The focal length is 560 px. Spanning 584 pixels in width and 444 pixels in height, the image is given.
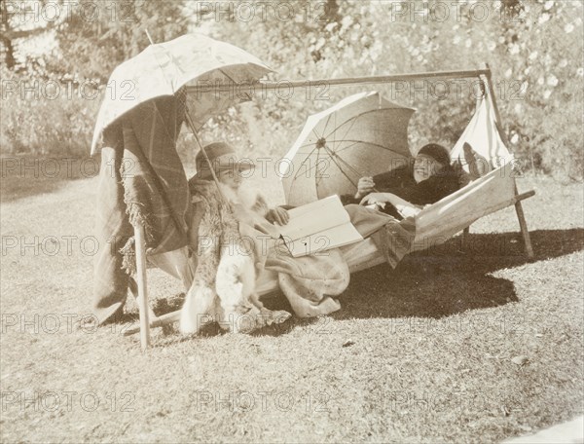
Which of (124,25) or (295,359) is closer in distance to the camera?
(295,359)

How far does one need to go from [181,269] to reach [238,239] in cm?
57

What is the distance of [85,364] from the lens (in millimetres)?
4008

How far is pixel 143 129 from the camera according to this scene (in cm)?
395

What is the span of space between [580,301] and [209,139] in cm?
816

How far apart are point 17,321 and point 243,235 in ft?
7.17

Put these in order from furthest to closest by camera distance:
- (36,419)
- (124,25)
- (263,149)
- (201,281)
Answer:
(124,25), (263,149), (201,281), (36,419)

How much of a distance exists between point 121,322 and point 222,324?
0.98 m

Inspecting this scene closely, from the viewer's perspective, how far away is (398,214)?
18.1ft

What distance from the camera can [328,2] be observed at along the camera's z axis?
12.2 metres

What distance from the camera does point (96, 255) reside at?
4473 mm

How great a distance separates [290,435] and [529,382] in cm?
150

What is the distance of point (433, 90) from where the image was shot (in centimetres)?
874

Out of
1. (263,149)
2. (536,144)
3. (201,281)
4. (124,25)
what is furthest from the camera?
(124,25)

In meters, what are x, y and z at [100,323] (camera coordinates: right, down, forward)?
(-1.57, 0.83, 4.59)

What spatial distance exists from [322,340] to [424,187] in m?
2.27

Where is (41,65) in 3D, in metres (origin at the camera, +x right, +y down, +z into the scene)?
(-6.38, -3.98, 14.24)

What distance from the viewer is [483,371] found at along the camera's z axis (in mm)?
3545

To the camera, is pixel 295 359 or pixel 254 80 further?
pixel 254 80

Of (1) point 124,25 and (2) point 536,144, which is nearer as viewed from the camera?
(2) point 536,144

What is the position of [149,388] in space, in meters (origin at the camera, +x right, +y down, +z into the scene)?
(-0.91, 1.07, 3.59)

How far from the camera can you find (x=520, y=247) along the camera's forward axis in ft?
18.7

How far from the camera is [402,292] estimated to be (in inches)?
193
